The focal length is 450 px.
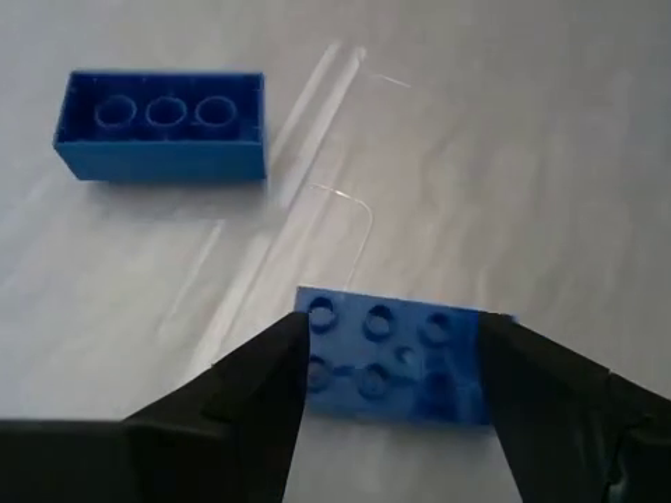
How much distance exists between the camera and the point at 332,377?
4.66 inches

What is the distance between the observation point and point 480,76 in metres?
0.203

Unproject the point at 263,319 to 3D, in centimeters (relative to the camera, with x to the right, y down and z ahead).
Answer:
(-2.3, 2.2, 14.5)

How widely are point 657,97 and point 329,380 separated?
0.672 ft

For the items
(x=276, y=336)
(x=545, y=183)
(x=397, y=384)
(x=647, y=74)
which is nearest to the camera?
(x=276, y=336)

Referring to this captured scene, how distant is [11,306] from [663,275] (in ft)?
0.735

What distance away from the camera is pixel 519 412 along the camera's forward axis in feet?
0.269

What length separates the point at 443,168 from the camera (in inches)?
7.01

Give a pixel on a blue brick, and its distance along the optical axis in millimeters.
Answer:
(396, 355), 121 millimeters

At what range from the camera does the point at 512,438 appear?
3.35 inches

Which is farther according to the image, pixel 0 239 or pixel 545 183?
pixel 545 183

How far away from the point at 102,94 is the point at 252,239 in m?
0.068

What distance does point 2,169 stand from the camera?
160 millimetres

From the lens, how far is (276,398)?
77 millimetres

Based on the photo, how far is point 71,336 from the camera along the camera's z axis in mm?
138

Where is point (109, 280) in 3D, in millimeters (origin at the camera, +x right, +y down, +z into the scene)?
(-73, 9, 146)

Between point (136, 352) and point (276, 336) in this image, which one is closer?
point (276, 336)

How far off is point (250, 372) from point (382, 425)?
2.89 inches
